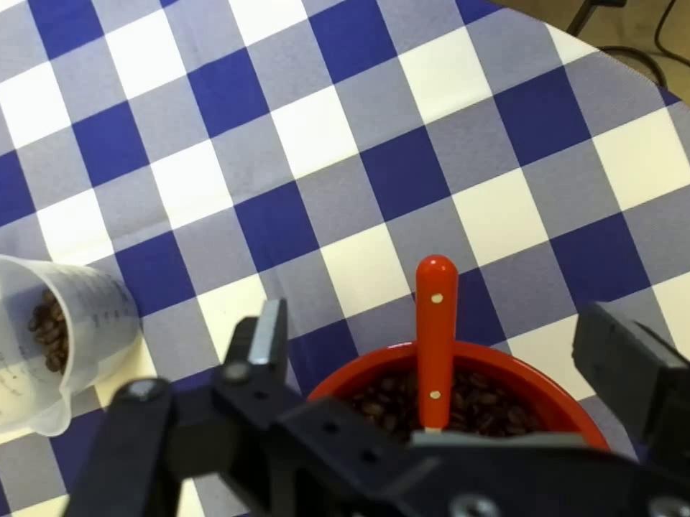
depth at the spot at pixel <555, 278>: 29.9 centimetres
the spoon located at <436, 337> depth from viewpoint: 23.6 centimetres
the spot at pixel <319, 39> depth value: 31.4 centimetres
